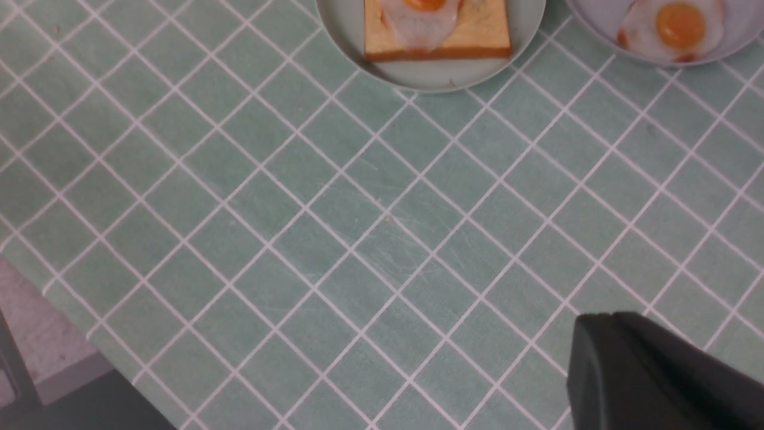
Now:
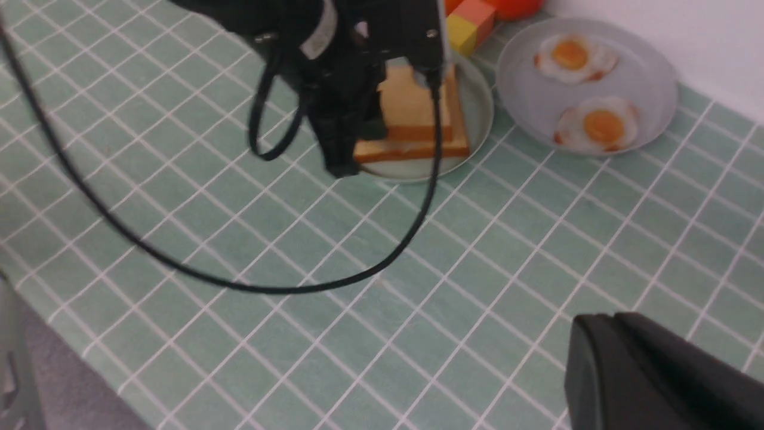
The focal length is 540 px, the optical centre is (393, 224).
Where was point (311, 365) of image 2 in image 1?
[308, 314]
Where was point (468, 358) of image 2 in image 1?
[488, 313]
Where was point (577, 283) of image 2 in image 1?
[623, 229]
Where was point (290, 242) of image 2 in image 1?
[285, 163]
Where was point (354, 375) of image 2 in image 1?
[356, 329]
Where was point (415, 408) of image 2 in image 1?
[424, 368]
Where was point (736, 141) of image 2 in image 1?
out of view
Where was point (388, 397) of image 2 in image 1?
[395, 354]
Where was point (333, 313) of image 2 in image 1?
[334, 254]
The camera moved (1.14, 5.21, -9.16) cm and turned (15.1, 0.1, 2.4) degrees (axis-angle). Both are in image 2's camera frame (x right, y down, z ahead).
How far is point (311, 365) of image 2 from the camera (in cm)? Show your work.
Same point in image 1: (308, 314)
Lens distortion: small
Corrected for the turn = (308, 314) rotated by (-15.1, -0.1, -2.4) degrees = (307, 475)
Disparity in y = 475 - 365 = 110 px
Pixels from centre = 475 - 224 = 251 px
Depth = (focal length * move down - pixels from centre * move ahead) / disparity = (540 * 5.21 - 251 * (-9.16)) / 110 = (2813.4 - (-2299.16)) / 110 = 5112.56 / 110 = 46.5 cm
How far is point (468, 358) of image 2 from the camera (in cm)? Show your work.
Same point in image 1: (488, 313)
Lens distortion: small
Corrected for the turn = (488, 313) rotated by (-15.1, -0.1, -2.4) degrees = (502, 465)
Disparity in y = 465 - 358 = 107 px
Pixels from centre = 465 - 224 = 241 px
Depth = (focal length * move down - pixels from centre * move ahead) / disparity = (540 * 5.21 - 241 * (-9.16)) / 107 = (2813.4 - (-2207.56)) / 107 = 5020.96 / 107 = 46.9 cm
